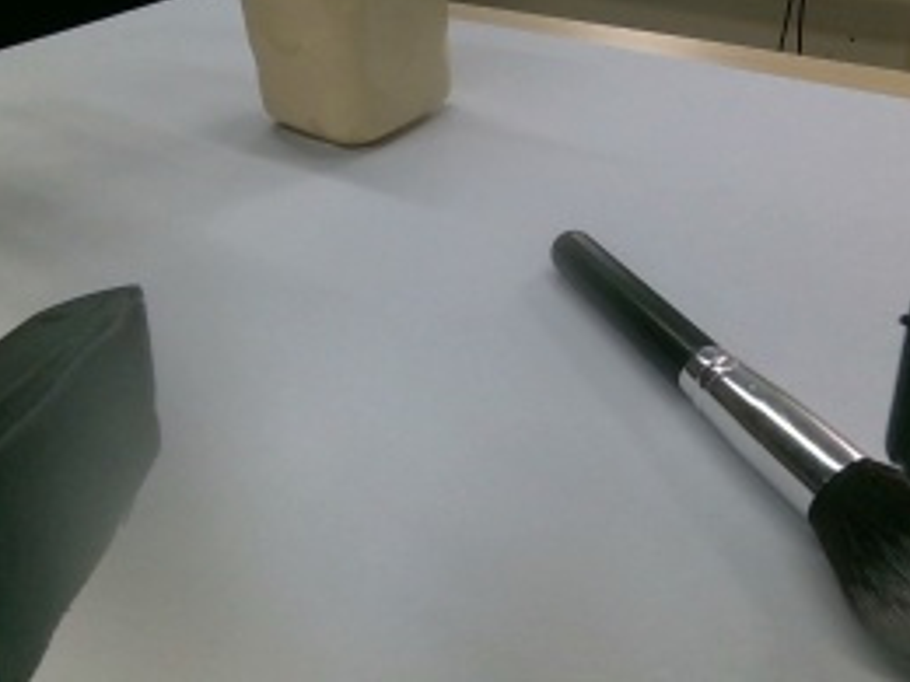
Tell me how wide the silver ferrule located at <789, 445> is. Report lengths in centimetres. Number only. 2
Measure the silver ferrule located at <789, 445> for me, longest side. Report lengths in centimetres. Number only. 5
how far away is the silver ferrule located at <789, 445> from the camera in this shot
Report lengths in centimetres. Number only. 18
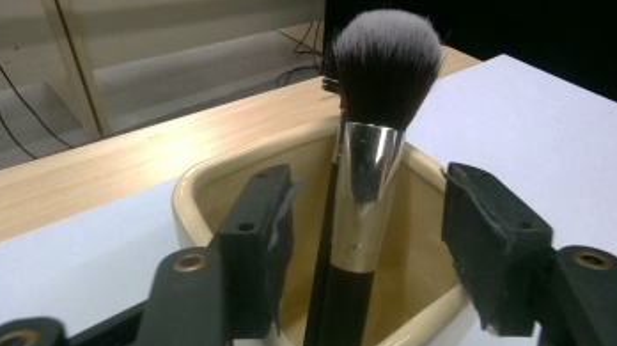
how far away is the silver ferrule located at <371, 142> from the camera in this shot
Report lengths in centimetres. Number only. 12
